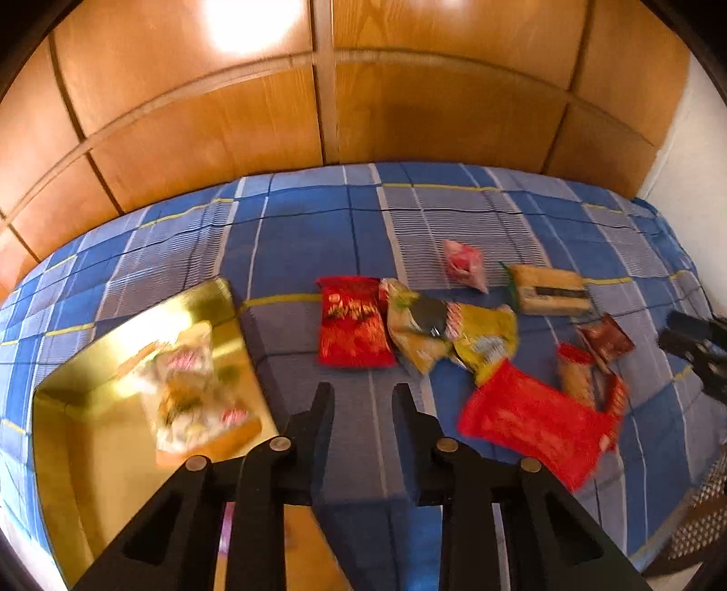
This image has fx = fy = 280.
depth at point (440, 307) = 194 mm
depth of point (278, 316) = 218 mm
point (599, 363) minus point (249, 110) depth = -79 mm
